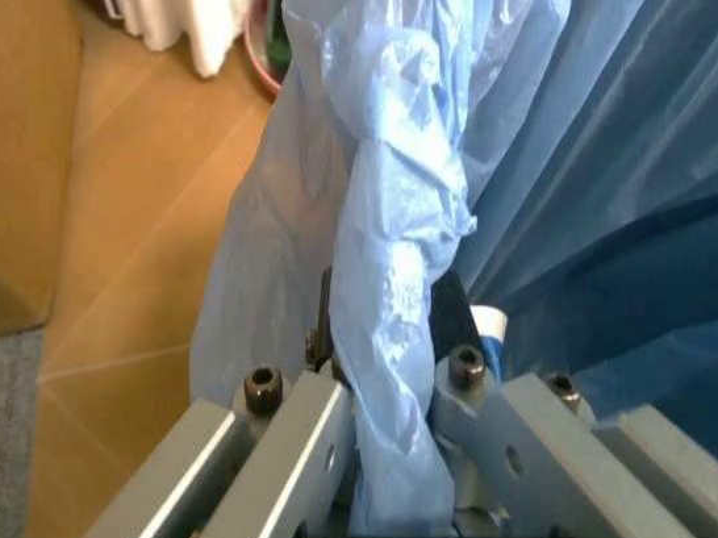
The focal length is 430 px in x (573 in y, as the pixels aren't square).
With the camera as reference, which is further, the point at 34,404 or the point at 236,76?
the point at 236,76

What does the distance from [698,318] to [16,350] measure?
563 mm

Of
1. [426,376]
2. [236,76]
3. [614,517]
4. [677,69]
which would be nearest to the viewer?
[614,517]

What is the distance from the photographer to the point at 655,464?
73mm

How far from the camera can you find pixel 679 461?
72 millimetres

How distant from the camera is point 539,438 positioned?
0.248 feet

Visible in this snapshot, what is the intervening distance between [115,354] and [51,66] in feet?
0.858

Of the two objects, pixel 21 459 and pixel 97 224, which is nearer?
pixel 21 459

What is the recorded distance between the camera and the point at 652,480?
74 mm

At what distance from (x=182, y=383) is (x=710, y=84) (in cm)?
44.4

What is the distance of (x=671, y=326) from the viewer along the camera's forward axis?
21.9 centimetres

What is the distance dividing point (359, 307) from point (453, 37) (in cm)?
5.5

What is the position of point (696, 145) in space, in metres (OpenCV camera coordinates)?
(0.147, -0.040, 0.188)

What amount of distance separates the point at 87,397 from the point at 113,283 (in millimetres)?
96

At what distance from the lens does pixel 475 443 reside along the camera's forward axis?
0.303ft

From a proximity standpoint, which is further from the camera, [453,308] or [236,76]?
[236,76]

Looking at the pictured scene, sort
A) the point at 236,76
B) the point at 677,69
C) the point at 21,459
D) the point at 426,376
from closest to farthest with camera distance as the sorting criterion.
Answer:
the point at 426,376 → the point at 677,69 → the point at 21,459 → the point at 236,76

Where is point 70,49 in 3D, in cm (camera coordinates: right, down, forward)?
(-36.6, -20.9, 52.4)

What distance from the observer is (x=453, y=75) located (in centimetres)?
10.5

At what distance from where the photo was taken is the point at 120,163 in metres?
0.519

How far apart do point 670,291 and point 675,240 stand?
21mm

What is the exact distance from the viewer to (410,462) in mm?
87

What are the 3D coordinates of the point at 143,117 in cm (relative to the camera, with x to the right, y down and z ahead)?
(-28.2, -14.9, 54.7)
